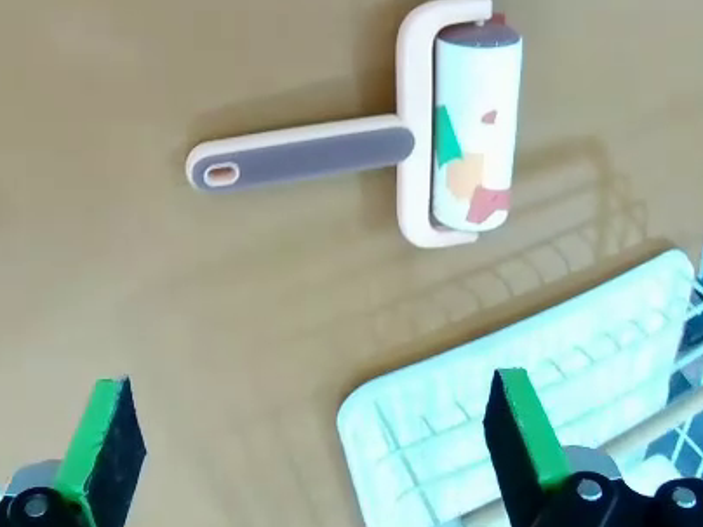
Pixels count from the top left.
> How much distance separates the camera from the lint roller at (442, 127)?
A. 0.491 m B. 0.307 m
B. 0.307 m
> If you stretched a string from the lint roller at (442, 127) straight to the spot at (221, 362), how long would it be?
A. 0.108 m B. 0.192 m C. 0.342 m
B. 0.192 m
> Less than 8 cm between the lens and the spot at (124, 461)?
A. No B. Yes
A. No
